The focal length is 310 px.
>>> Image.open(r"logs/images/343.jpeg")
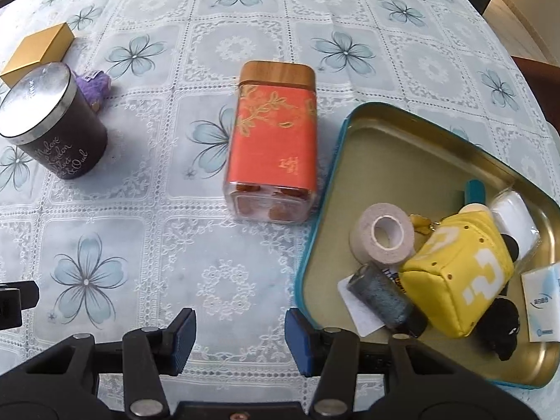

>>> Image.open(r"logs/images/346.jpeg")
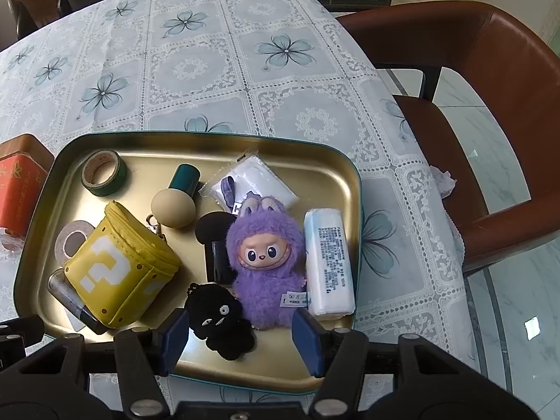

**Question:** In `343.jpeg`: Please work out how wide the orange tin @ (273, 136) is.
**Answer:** roughly 5.9 centimetres

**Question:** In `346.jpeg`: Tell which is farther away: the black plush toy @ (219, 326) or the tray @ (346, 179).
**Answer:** the tray

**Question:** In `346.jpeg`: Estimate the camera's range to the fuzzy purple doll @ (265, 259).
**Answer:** roughly 21.4 centimetres

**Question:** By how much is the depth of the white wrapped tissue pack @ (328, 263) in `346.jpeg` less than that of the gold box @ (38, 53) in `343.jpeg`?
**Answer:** 8.5 centimetres

